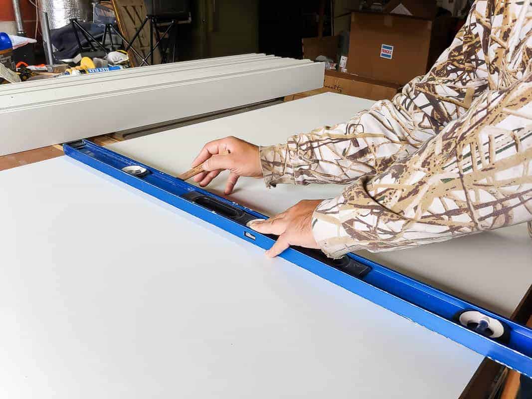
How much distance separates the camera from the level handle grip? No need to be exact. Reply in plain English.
Measured from the camera, the level handle grip is 105 cm away.
